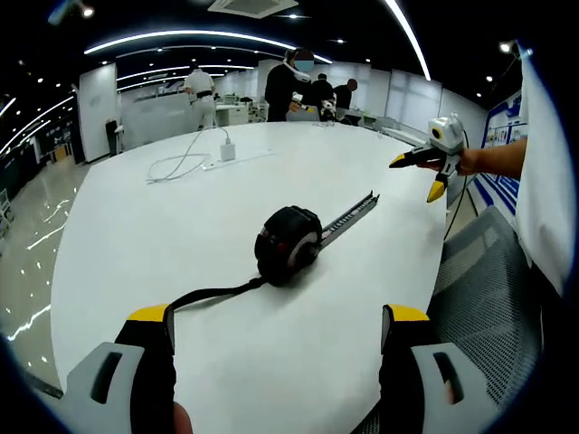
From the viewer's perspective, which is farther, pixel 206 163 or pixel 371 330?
pixel 206 163

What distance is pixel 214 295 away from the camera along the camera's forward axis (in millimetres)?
195

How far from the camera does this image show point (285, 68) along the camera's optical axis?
1.155m

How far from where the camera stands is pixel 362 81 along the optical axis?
4210 millimetres

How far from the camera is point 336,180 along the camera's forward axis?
1.648 feet

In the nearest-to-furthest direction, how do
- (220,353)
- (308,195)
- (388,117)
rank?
(220,353)
(308,195)
(388,117)

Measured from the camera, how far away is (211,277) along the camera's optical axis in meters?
0.228

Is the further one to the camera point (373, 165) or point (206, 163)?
point (373, 165)

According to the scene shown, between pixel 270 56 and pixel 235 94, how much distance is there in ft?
5.746

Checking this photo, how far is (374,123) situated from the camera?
390.1 centimetres

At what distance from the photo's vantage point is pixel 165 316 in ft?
0.250

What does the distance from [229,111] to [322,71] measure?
4.355m

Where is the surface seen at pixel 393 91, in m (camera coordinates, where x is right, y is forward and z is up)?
(2.979, 3.747, 3.512)

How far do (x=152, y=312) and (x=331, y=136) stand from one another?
45.28 inches

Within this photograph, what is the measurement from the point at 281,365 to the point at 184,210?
1.025 ft

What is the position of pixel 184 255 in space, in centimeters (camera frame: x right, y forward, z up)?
(-14.6, 25.0, -5.2)

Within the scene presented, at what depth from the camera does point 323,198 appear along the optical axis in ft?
1.353

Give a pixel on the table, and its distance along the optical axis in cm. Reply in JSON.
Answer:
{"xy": [416, 179], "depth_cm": 62.3}
